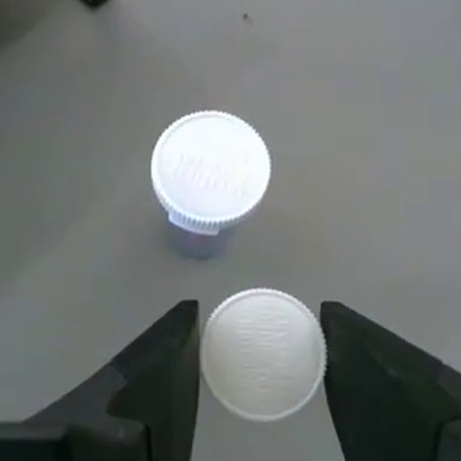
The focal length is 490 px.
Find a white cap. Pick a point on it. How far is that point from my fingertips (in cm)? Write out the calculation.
Where the fingertips would meet: at (261, 322), depth ≈ 11.0 cm
White cap: at (263, 343), depth ≈ 10.2 cm
Ahead = object depth - fingertip depth = 10.2 - 11.0 = -0.8 cm
Right of the fingertips ≈ 0.0 cm
Down from the fingertips ≈ 0.3 cm
Total distance = √(ahead² + right² + down²) = √((-0.8)² + 0.0² + 0.3²) = 0.9 cm
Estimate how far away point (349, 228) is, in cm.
17.9
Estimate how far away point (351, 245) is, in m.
0.178
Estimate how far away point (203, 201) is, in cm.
11.7
